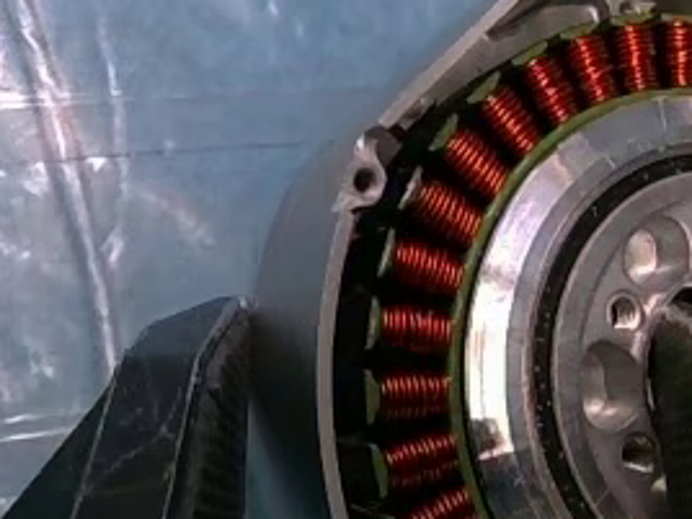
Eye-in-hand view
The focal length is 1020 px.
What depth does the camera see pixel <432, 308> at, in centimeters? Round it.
10
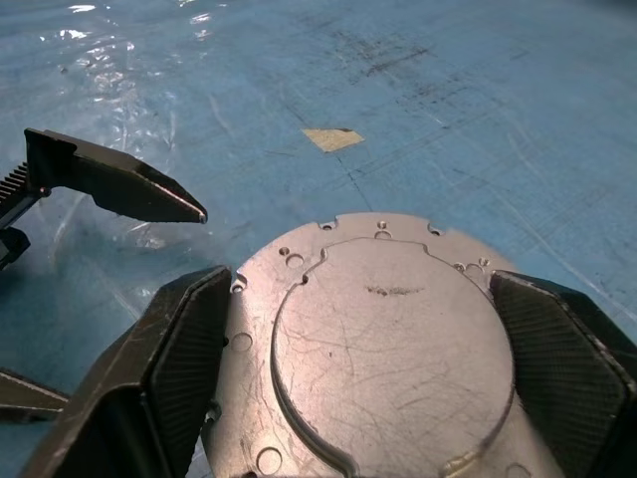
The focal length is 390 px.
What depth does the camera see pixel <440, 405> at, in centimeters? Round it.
8
